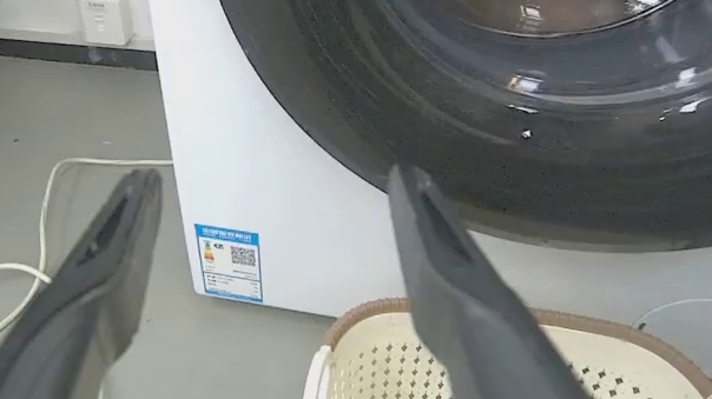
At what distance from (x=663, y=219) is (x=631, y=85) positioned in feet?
0.34

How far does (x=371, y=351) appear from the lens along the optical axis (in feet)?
1.74

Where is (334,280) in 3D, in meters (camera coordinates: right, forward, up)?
(-0.023, 0.611, -0.086)

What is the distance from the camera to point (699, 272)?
1.786 ft

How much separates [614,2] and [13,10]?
3.733 ft

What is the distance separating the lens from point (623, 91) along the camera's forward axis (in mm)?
439

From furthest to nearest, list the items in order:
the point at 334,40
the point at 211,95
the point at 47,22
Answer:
the point at 47,22, the point at 211,95, the point at 334,40

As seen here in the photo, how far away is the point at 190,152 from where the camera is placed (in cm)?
53.0

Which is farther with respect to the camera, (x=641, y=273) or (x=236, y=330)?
(x=236, y=330)

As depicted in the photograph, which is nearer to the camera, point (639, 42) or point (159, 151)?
point (639, 42)

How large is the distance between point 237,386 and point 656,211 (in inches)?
16.95

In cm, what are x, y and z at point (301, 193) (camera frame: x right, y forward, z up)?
(-5.2, 54.4, 0.6)

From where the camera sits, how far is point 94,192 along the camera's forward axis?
829 millimetres

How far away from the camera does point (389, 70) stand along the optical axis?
434mm

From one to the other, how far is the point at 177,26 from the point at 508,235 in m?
0.32

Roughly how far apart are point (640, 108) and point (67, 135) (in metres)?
0.86

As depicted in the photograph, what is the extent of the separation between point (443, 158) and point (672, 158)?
155mm

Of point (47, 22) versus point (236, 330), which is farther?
point (47, 22)

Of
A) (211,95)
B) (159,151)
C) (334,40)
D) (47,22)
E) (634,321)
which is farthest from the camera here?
(47,22)

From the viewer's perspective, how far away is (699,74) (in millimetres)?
423

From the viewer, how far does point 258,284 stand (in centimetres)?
63.1

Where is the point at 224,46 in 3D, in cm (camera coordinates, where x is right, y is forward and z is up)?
(-10.7, 45.7, 12.6)

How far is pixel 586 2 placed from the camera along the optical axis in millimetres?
440
